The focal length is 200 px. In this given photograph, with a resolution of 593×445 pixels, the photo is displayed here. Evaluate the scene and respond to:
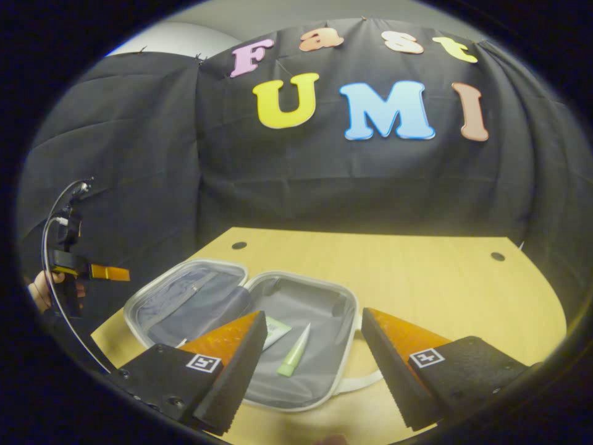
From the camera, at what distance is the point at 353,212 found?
0.783 meters

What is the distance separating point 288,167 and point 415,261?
640 mm

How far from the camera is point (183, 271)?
43.6 cm

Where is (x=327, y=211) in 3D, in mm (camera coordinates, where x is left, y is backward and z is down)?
(-132, -825, -55)

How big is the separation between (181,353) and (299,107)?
2.936ft

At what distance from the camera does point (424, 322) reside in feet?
0.875

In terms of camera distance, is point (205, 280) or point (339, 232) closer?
point (205, 280)

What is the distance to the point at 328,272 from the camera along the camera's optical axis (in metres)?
0.474

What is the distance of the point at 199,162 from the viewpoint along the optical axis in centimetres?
97.9

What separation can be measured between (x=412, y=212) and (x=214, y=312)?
2.463 ft

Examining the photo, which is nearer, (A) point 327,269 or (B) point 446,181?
(A) point 327,269

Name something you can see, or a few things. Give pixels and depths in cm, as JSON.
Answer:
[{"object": "suitcase", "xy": [341, 309], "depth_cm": 31.5}, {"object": "bench", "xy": [440, 278], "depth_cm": 36.5}, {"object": "pale green tube", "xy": [293, 352], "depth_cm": 25.1}]

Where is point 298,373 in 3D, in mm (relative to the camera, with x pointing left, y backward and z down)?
(3, -216, 262)

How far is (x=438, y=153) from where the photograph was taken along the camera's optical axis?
55.0 centimetres

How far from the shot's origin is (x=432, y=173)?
1.939 ft

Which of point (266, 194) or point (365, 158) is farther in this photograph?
point (266, 194)

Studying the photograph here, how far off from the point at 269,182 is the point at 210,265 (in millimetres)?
549

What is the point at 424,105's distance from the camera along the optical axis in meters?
0.494
